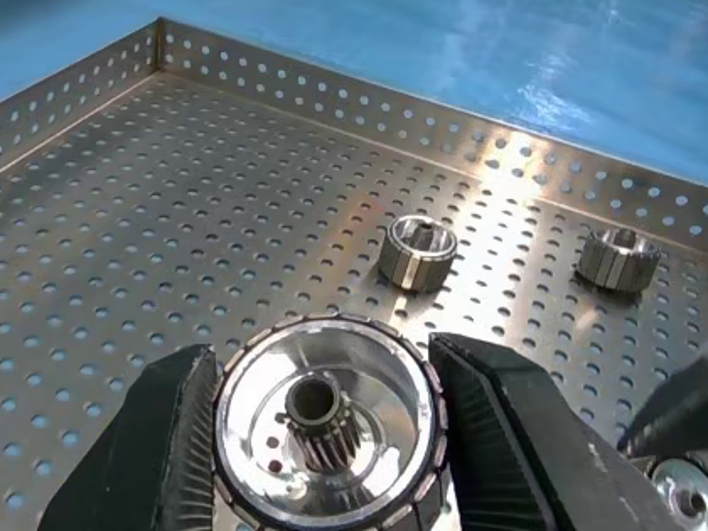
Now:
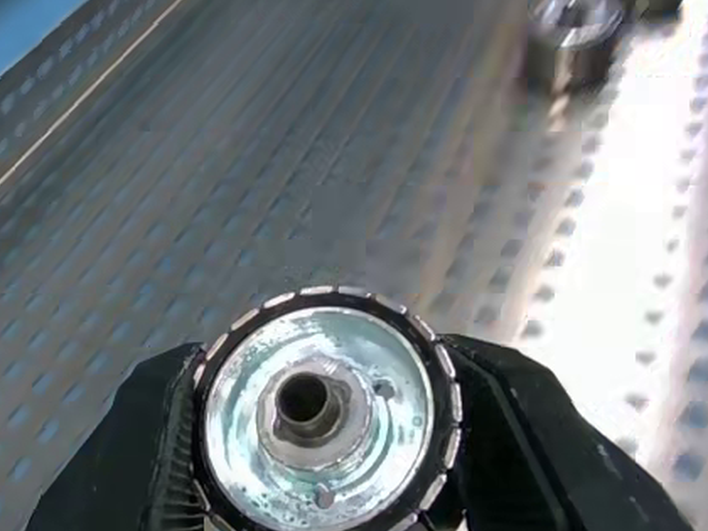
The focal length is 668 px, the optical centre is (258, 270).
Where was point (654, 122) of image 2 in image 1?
[468, 330]
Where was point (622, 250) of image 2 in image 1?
hidden
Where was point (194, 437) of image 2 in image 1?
on the gripper
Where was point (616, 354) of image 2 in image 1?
hidden
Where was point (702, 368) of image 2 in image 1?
hidden
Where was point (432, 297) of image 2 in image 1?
hidden
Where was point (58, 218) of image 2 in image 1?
out of view
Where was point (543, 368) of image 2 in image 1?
on the gripper
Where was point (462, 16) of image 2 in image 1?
[343, 200]
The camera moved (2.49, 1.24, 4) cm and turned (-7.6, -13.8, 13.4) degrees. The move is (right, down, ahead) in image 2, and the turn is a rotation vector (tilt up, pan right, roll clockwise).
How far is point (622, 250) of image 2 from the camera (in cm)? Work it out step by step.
In image 1: hidden, so can't triangulate
Depth ≈ 22.9 cm
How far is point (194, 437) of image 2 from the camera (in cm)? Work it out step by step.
In image 1: it moves with the camera, so can't triangulate
Depth ≈ 9.1 cm
